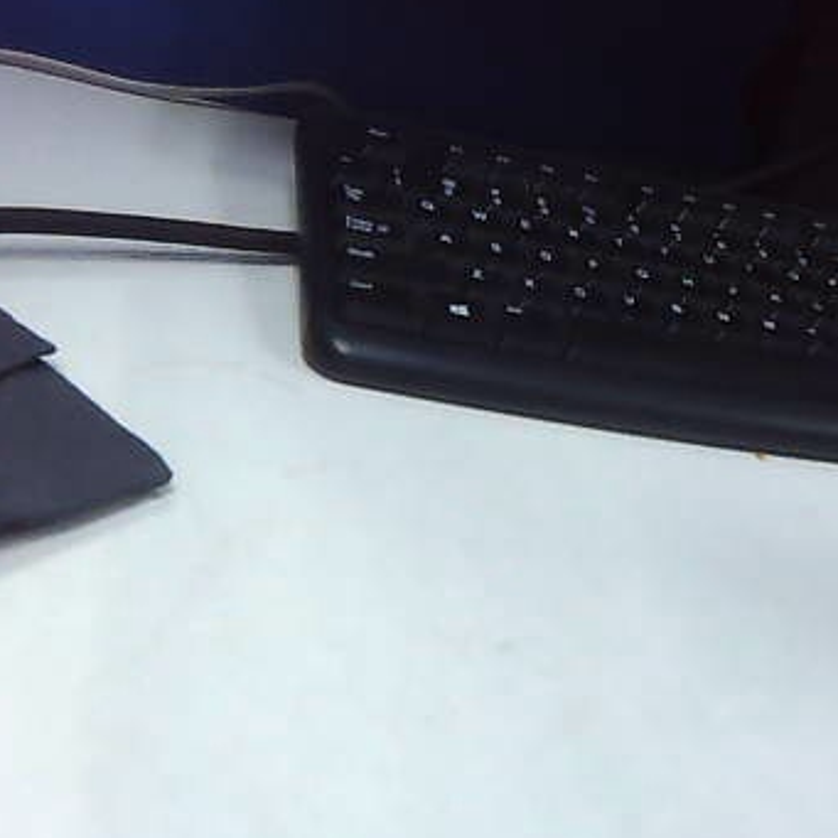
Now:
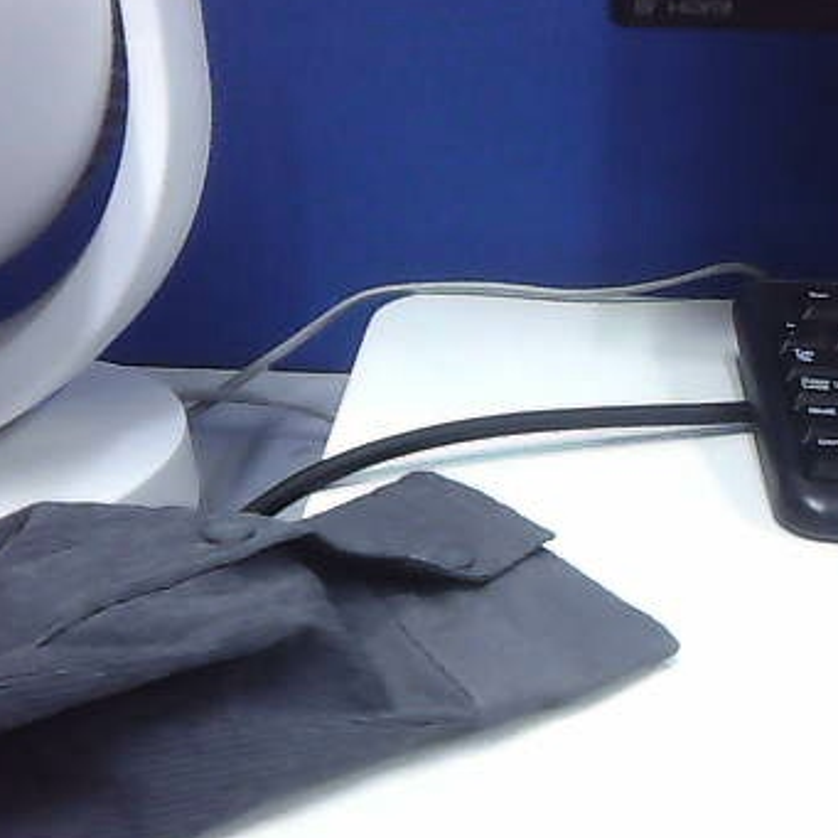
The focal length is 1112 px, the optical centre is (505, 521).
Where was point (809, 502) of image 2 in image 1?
[336, 344]
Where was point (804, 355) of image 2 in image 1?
[353, 192]
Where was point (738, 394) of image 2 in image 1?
[291, 223]
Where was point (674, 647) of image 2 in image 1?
[166, 476]
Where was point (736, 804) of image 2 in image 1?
[198, 633]
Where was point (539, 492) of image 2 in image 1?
[53, 299]
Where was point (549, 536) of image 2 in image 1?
[48, 349]
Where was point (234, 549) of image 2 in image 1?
out of view
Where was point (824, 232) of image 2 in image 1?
[406, 68]
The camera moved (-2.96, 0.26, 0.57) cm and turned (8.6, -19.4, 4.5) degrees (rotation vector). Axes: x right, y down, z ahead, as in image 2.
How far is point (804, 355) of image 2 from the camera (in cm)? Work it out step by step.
Same point in image 1: (353, 192)
Lens distortion: small
Without the rotation = (353, 192) rotated by (-8.6, 19.4, -4.5) degrees = (714, 364)
Shift in x = 714 − 804 = -90 px
Pixels from centre = 714 − 505 = 209 px
Depth = (focal length × move right − pixels from centre × move ahead) ÷ shift = (1112 × (-2.96) − 209 × 0.57) ÷ (-90) = (-3291.52 − 119.13) ÷ (-90) = -3410.65 ÷ (-90) = 37.9 cm
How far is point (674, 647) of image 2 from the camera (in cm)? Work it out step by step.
Same point in image 1: (166, 476)
Lens distortion: small
Without the rotation = (166, 476) rotated by (-8.6, 19.4, -4.5) degrees = (556, 654)
Shift in x = 556 − 674 = -118 px
Pixels from centre = 556 − 505 = 51 px
Depth = (focal length × move right − pixels from centre × move ahead) ÷ shift = (1112 × (-2.96) − 51 × 0.57) ÷ (-118) = (-3291.52 − 29.07) ÷ (-118) = -3320.59 ÷ (-118) = 28.1 cm
